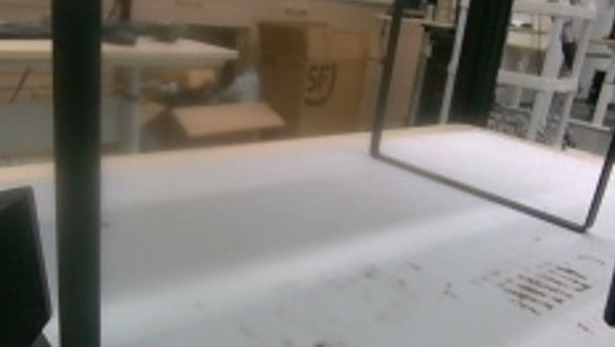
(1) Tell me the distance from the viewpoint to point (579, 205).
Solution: Around 47 cm
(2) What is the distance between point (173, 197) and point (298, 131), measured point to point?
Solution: Around 239 cm
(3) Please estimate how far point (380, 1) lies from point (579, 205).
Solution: Around 304 cm
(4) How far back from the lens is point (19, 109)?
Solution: Around 161 cm
